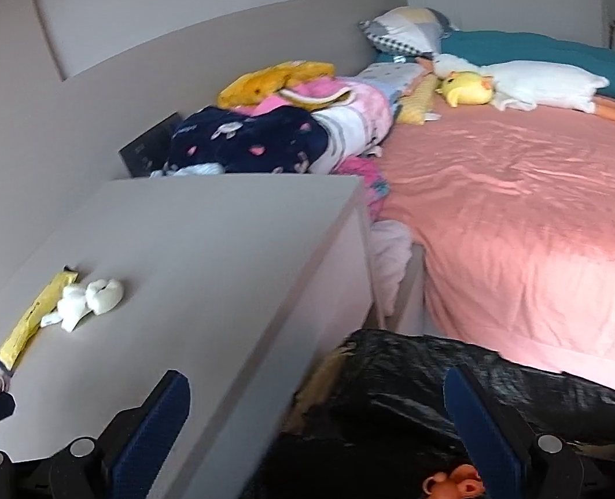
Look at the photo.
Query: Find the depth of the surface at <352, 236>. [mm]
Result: 352 mm, roughly.
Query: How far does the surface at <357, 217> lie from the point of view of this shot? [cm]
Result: Roughly 35.7 cm.
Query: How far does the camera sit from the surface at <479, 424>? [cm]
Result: Around 7.9 cm.
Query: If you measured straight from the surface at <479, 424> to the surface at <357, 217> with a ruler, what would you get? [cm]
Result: Close to 28.9 cm.
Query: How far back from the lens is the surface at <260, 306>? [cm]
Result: It's roughly 25.4 cm from the lens.
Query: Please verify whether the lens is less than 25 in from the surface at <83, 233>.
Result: Yes.
